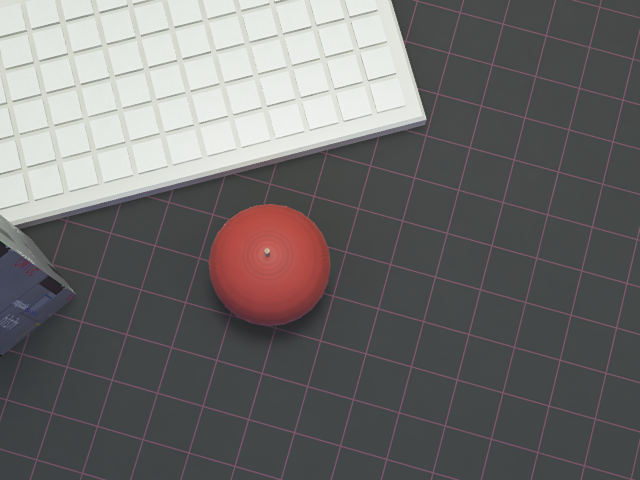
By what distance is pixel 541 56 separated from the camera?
634 mm

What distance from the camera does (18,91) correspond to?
0.610m

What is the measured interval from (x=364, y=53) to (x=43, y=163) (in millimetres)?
184

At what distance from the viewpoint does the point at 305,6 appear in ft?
2.035

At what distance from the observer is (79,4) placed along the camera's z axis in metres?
0.620

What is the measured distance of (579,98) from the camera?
629 millimetres

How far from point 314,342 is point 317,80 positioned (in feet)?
0.467

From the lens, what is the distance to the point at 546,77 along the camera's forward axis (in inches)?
24.85

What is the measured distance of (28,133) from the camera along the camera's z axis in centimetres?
60.8

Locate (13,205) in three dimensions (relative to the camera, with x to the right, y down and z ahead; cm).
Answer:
(-16.3, -1.8, 59.8)

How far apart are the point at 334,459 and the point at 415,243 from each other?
124 millimetres

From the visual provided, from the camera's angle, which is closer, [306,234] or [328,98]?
[306,234]

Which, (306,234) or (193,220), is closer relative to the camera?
(306,234)

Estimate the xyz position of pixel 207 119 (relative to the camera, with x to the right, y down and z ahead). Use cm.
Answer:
(-6.1, -6.5, 60.7)

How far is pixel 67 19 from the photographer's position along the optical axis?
61.8cm

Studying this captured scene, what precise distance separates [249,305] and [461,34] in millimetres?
204

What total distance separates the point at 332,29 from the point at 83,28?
5.39 inches

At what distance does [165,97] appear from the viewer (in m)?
0.611

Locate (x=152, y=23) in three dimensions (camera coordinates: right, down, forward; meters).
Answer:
(-0.092, -0.119, 0.618)

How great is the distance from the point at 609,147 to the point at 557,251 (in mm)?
67

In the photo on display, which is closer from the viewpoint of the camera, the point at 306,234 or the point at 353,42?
the point at 306,234
